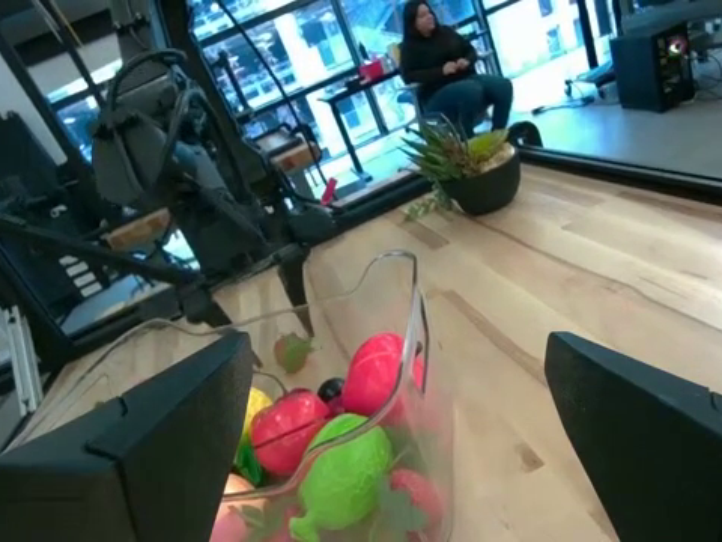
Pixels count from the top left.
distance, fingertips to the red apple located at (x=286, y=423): 21.5 cm
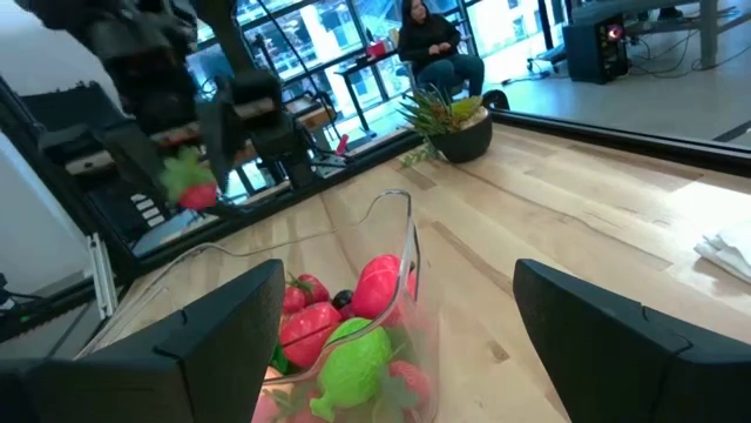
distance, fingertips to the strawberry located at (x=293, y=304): 24.5 cm
